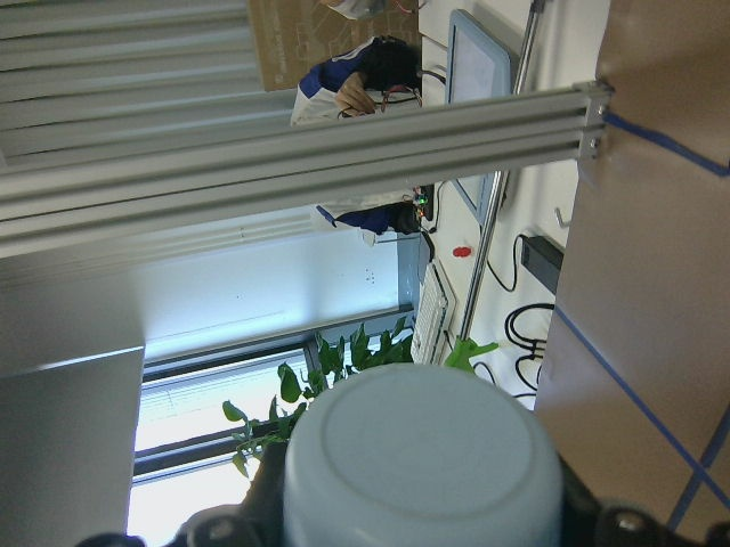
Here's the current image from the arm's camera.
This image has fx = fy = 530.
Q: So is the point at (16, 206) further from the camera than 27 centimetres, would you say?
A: yes
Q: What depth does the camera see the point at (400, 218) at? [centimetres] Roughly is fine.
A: 170
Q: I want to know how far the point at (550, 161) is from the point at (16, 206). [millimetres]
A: 449
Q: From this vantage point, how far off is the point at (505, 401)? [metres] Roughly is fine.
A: 0.12
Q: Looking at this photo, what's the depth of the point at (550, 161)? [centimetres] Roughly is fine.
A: 50
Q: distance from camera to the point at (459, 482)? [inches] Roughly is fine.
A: 4
